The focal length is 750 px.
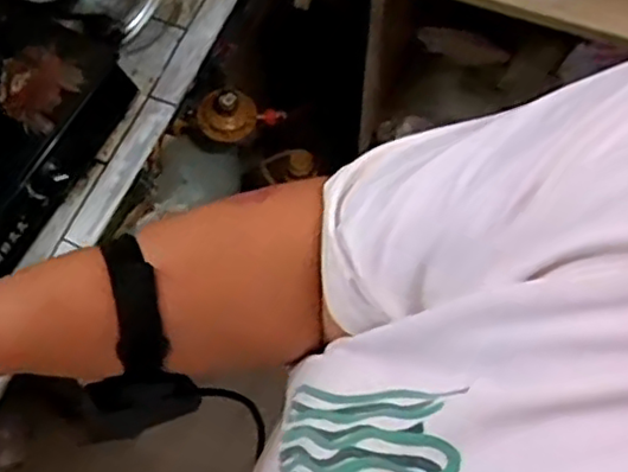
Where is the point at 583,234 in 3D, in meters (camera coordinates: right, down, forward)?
(0.089, -0.001, 0.269)

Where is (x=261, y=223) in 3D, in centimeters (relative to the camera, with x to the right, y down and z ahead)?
(-3.1, -0.7, 42.9)

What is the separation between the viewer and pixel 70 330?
38.9cm

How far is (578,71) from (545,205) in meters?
0.851

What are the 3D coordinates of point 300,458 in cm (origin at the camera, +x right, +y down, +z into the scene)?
(-0.8, 11.2, 38.5)

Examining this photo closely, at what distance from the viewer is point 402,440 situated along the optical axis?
31.9 cm

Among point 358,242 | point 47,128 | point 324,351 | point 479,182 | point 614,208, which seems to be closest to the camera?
point 614,208

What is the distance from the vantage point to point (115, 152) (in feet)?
2.647

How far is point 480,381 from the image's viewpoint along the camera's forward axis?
296mm

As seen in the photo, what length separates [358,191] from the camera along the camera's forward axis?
40.0 cm

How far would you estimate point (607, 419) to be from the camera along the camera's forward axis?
0.825 ft

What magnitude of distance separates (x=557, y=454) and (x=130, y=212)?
2.325ft

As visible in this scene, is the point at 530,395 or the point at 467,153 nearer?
the point at 530,395

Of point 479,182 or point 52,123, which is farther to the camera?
point 52,123

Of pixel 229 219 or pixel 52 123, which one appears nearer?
pixel 229 219

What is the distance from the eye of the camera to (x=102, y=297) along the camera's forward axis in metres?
0.392

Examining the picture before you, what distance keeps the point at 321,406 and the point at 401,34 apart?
0.776 meters

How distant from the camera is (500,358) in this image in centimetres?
28.9

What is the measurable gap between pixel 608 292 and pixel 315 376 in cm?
20.0

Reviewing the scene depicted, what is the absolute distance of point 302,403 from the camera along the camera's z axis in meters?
0.404

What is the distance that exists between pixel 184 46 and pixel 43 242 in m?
0.276

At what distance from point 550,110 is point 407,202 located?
0.234ft

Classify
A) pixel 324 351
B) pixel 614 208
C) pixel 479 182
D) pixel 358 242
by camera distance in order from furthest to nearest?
pixel 324 351 → pixel 358 242 → pixel 479 182 → pixel 614 208
